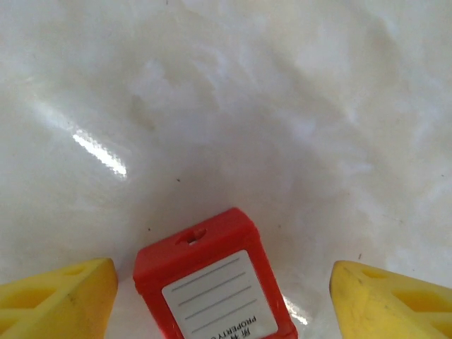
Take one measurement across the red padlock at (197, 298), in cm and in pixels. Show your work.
Physical span ≈ 3.7 cm
Edges: (153, 316), (271, 270)
Span in the image = sqrt((271 - 153)^2 + (316 - 270)^2) = 127 px
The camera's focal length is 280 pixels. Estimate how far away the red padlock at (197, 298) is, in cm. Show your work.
Depth = focal length * physical span / span in the image = 280 * 3.7 / 127 = 8.2 cm
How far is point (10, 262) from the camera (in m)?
0.089
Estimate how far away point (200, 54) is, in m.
0.093
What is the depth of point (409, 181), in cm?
11.6
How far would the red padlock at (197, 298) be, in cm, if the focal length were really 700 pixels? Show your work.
Depth = focal length * physical span / span in the image = 700 * 3.7 / 127 = 20.4 cm
